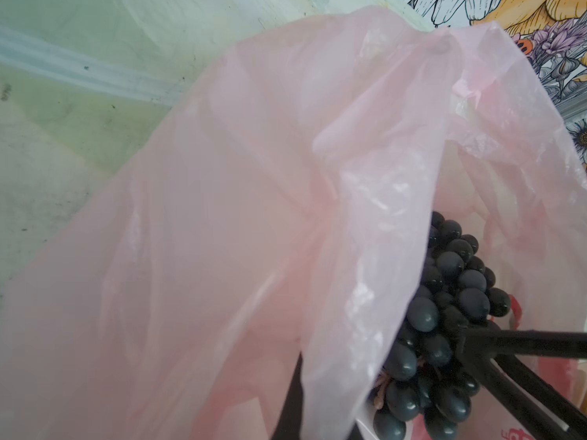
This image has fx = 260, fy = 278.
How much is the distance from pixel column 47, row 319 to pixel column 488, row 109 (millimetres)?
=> approximately 278 mm
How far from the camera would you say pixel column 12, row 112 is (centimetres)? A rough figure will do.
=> approximately 13 cm
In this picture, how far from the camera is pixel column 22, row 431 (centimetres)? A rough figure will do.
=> approximately 10 cm
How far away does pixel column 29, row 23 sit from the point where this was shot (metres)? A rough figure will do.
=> approximately 0.14 m
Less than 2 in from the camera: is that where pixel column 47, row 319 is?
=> no
